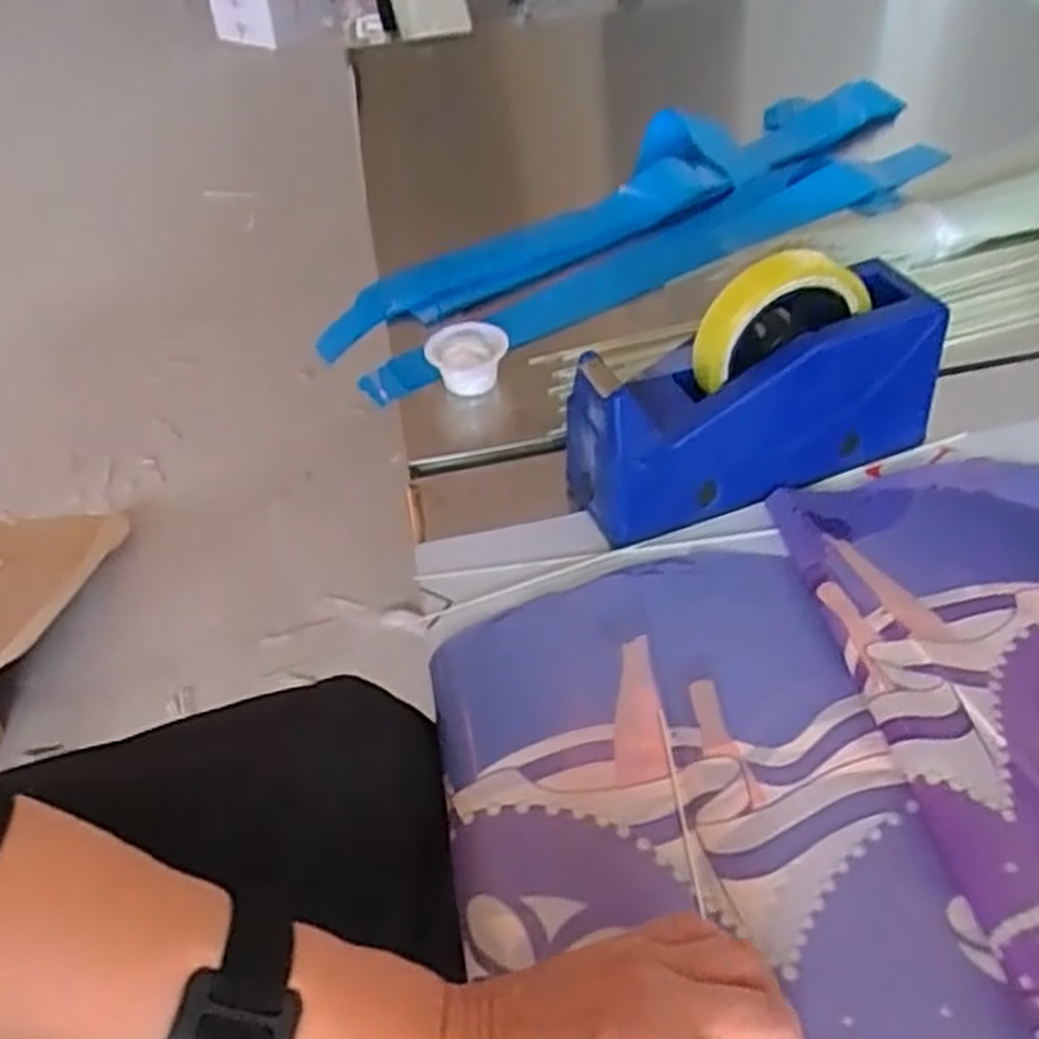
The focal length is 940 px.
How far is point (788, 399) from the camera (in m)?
0.478
